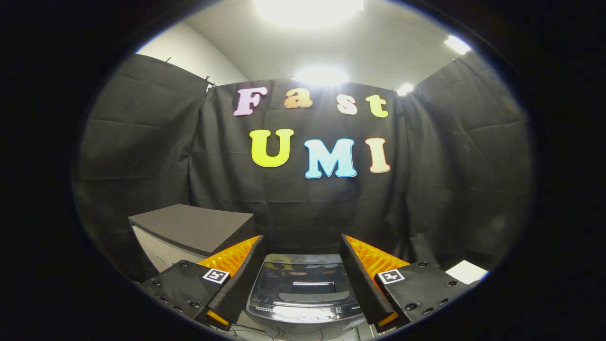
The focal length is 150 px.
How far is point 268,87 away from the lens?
112.9cm

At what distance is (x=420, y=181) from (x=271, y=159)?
1.078 meters

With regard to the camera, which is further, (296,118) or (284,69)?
(284,69)

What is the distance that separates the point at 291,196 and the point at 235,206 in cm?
43.7

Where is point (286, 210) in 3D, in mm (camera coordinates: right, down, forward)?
(-148, 265, 1048)

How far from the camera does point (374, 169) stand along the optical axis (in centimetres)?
104.6

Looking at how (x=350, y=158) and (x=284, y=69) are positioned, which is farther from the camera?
(x=284, y=69)

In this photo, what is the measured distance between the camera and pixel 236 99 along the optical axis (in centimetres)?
108.1

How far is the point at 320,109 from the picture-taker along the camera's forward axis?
111.5 cm

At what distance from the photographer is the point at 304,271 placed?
1.544 ft

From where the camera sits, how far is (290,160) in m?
1.078

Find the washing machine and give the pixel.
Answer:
(303, 296)

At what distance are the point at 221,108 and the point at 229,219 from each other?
108.7 cm

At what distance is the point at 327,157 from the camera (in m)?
1.063

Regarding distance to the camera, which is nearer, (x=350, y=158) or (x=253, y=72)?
(x=350, y=158)

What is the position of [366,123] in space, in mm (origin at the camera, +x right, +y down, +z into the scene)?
(469, -489, 1098)

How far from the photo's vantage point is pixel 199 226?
355 mm

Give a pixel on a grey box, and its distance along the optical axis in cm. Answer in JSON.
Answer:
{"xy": [189, 229], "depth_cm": 31.2}

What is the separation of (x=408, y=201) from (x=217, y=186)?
4.545 ft
